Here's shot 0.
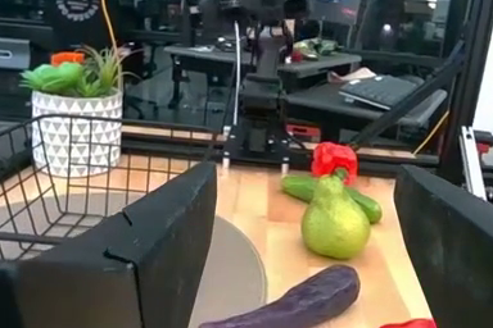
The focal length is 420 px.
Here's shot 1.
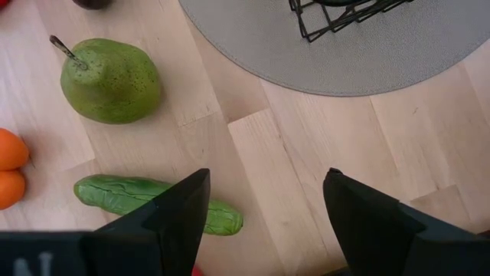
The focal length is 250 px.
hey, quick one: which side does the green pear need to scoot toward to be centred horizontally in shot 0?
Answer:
left
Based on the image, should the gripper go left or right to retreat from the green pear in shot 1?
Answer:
right
